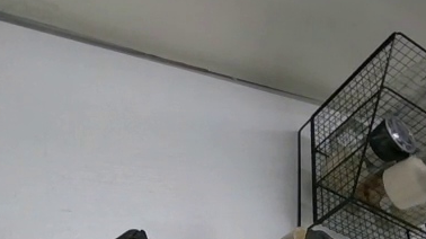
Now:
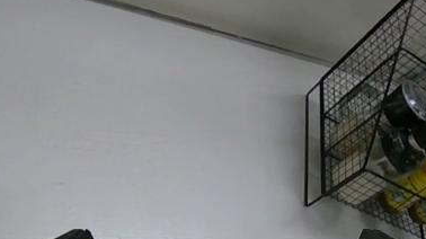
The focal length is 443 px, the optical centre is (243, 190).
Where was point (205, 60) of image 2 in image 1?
[203, 99]
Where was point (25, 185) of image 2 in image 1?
[35, 212]
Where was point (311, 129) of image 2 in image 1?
[303, 162]
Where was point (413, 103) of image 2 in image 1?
[396, 136]
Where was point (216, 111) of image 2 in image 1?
[213, 145]
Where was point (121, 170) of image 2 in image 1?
[123, 199]
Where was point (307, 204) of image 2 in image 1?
hidden
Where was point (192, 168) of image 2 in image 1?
[190, 198]
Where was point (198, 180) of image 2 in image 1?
[196, 210]
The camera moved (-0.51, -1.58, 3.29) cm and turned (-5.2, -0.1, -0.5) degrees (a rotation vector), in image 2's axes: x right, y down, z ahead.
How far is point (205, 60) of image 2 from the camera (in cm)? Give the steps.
In image 1: (203, 99)
Lens distortion: small
With the camera's turn undone = (203, 99) rotated by (5.2, 0.1, 0.5) degrees = (204, 56)
Shift in y = 56 - 60 = -4 px, too small to triangulate
Depth by eye ≈ 64.2 cm
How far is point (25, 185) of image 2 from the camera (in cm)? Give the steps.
In image 1: (35, 212)
Lens distortion: small
With the camera's turn undone = (35, 212) rotated by (5.2, 0.1, 0.5) degrees = (36, 170)
Shift in y = 170 - 185 = -15 px
Pixels from centre = 170 - 190 = -20 px
Depth = (focal length · move down - pixels from centre · move ahead) / shift = (443 · (-1.58) - (-20) · 3.29) / (-15) = (-699.94 - (-65.8)) / (-15) = -634.14 / (-15) = 42.3 cm
